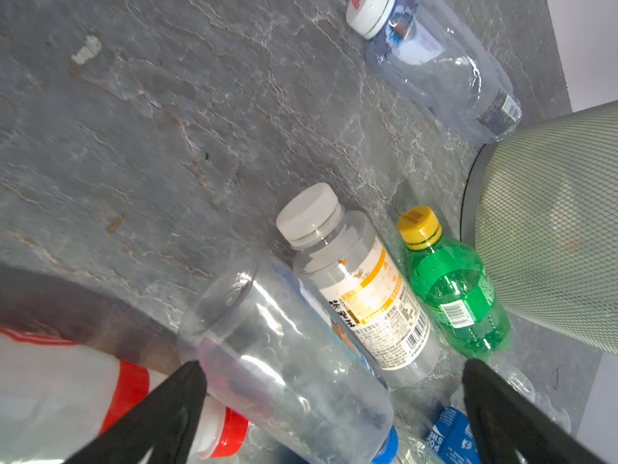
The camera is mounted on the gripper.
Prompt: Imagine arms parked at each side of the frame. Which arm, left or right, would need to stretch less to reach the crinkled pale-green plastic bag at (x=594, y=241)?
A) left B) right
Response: B

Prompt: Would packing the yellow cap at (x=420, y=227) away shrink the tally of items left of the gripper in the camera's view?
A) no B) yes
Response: A

